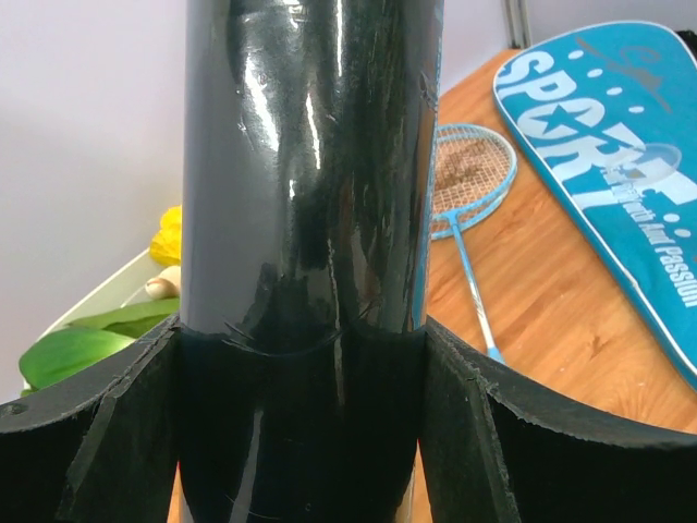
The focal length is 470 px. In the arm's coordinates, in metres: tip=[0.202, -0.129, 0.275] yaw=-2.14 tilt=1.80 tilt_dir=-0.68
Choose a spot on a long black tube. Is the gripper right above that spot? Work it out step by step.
Long black tube: pixel (313, 70)
Going straight down, the gripper lands at: (302, 321)
Gap right in the image ≈ 0.034 m
Gap up in the image ≈ -0.012 m (measured in the arm's xy plane; from this camera angle, the point appears above the landing spot)
Image right, in the arm's axes = (cos(yaw), sin(yaw)) = (cos(-2.14), sin(-2.14)) = (-0.539, -0.842)
Image up, in the arm's axes = (-sin(yaw), cos(yaw)) = (0.842, -0.539)
Move = gap right * image right + gap up * image up = 0.034 * (-0.539, -0.842) + (-0.012) * (0.842, -0.539) = (-0.028, -0.022) m
Goal = tip + move = (0.202, -0.129) + (-0.028, -0.022) = (0.174, -0.151) m
Length of the move = sqrt((-0.028)^2 + (-0.022)^2) = 0.036 m
Lined up (within 0.02 m)? 0.036 >= 0.02, so no
